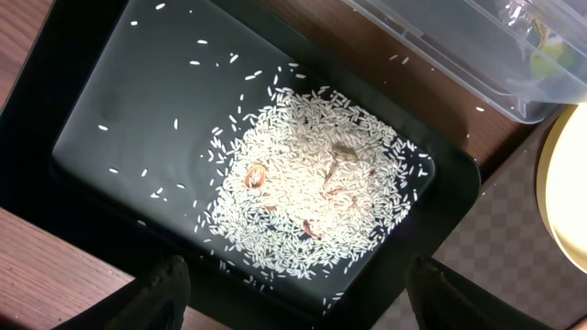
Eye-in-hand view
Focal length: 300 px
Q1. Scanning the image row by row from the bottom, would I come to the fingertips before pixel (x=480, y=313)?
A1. No.

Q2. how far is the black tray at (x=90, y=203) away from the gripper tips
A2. The distance from the fingertips to the black tray at (x=90, y=203) is 7.7 inches.

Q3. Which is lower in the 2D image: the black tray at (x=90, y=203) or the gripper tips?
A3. In the 2D image, the gripper tips appear lower than the black tray at (x=90, y=203).

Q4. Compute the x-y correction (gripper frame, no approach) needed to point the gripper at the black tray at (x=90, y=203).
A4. To center the black tray at (x=90, y=203) on the tool axis, the gripper moves 6.0 inches to the left and 1.9 inches down.

